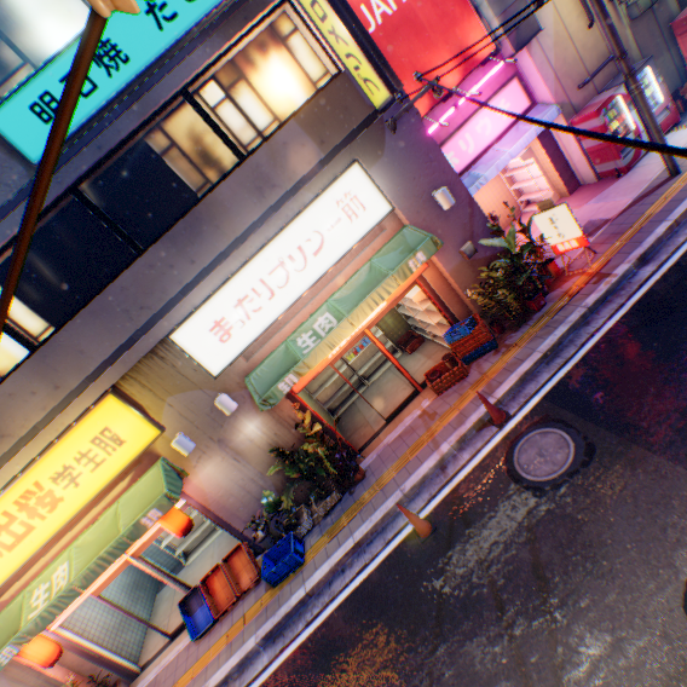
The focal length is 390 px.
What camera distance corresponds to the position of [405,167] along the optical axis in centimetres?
839

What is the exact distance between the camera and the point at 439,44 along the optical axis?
946 cm

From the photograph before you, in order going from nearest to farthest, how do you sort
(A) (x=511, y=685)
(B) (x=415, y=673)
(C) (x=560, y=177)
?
1. (A) (x=511, y=685)
2. (B) (x=415, y=673)
3. (C) (x=560, y=177)

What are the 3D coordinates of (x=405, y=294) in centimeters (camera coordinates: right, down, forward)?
(156, -123, 951)

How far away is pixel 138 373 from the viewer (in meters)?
8.35

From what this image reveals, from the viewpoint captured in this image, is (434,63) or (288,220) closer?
(288,220)

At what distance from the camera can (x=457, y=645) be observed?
5452 millimetres

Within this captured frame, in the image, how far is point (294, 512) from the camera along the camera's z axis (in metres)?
9.73

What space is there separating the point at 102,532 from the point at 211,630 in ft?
11.1

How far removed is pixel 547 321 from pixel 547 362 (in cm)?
114

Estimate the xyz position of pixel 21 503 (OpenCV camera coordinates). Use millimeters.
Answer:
(-6577, 3265, 8254)

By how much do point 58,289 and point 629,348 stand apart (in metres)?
11.1

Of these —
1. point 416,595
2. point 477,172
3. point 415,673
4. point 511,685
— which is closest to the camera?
point 511,685

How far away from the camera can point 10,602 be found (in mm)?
8774

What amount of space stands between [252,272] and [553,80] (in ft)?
33.3

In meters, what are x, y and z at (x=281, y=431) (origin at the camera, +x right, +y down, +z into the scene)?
(-1.47, 2.08, 9.38)

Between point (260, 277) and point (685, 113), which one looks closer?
point (260, 277)

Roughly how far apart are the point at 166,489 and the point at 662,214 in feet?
40.4

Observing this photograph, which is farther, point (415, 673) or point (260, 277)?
point (260, 277)

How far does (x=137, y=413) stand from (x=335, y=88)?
7864 millimetres

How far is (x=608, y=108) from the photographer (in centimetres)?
1033

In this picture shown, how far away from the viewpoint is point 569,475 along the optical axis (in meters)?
6.01

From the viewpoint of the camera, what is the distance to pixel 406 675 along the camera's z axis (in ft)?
18.6
